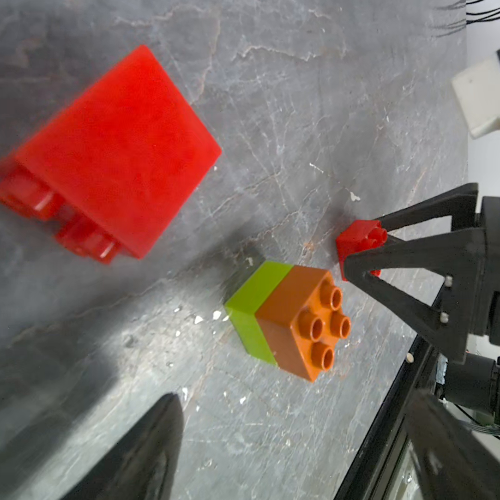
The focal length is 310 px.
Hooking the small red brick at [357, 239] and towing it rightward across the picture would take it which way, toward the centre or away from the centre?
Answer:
away from the centre
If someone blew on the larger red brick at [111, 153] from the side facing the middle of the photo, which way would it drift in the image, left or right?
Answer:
left
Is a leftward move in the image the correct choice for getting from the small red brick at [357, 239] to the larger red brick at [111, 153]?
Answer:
yes
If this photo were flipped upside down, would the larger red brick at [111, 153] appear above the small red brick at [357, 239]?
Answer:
no
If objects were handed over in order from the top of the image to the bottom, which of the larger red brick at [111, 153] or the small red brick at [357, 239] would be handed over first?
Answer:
the larger red brick
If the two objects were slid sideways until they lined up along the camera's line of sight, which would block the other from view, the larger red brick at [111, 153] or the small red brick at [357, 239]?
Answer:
the larger red brick
